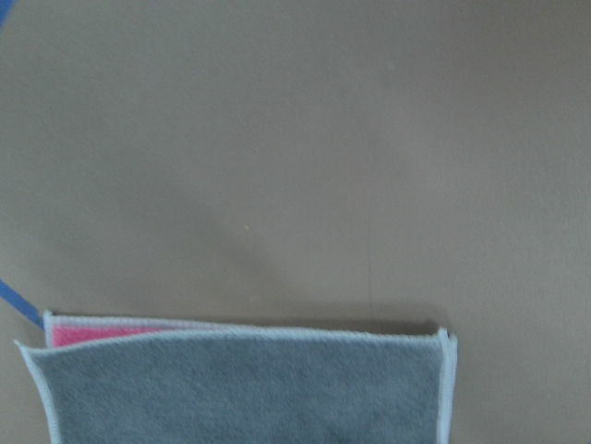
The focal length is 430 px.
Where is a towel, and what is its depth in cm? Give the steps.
Position in the image: (120, 379)
Edge pixels: (33, 378), (452, 393)
Span in the image = sqrt((452 - 33)^2 + (393 - 378)^2) = 419 px
True span: about 26.1 cm
Distance = focal length * true span / span in the image = 430 * 26.1 / 419 = 26.8 cm
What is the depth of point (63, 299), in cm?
26.1
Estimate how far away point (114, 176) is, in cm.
23.5
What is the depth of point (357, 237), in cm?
23.1
